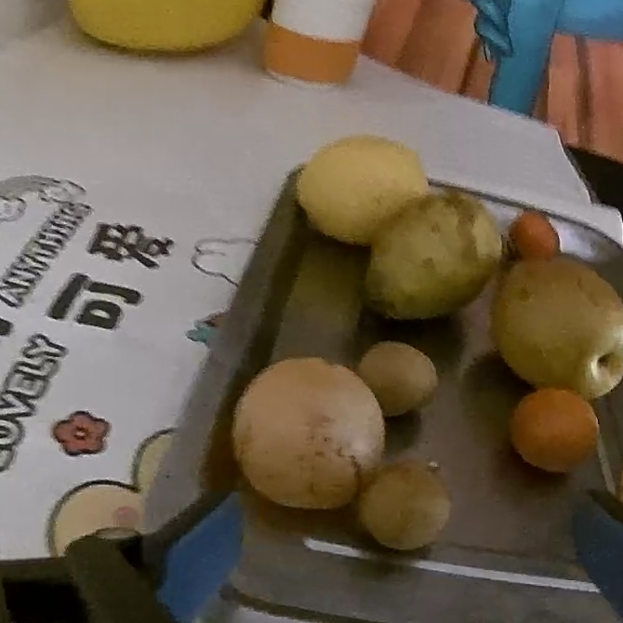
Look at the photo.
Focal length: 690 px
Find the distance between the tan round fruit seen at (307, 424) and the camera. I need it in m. Somewhere near 0.193 m.
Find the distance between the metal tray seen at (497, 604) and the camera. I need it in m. Somewhere near 0.196 m.
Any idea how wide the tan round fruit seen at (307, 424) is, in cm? The tan round fruit seen at (307, 424): about 4.5 cm.
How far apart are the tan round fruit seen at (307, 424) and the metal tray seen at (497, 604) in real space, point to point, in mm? Around 79 mm, point to point.
